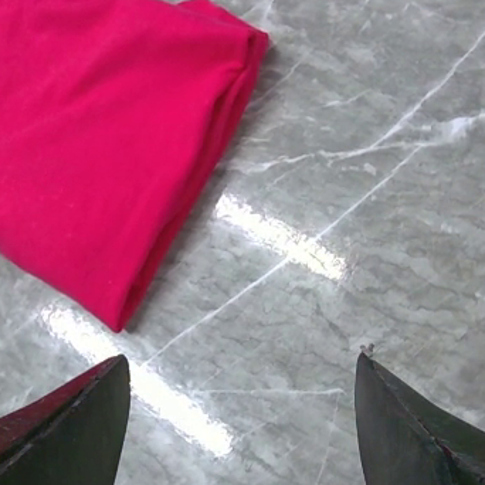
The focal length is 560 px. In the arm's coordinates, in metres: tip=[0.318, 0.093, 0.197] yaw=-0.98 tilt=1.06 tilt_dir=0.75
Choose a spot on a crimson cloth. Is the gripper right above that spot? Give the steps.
Crimson cloth: at (60, 126)
Spot straight below the gripper: (341, 382)
Error right in the picture ≈ -0.183 m
Error up in the picture ≈ 0.173 m
Picture right, in the arm's axes = (cos(yaw), sin(yaw)) = (cos(-0.98), sin(-0.98)) = (0.557, -0.830)
Picture up, in the arm's axes = (-sin(yaw), cos(yaw)) = (0.830, 0.557)
Move = error right × picture right + error up × picture up = -0.183 × (0.557, -0.830) + 0.173 × (0.830, 0.557) = (0.042, 0.248) m
Target = tip + move = (0.318, 0.093) + (0.042, 0.248) = (0.360, 0.341) m
Length of the move = √(0.042² + 0.248²) = 0.252 m
Lined up (within 0.02 m)? 0.252 ≥ 0.02, so no
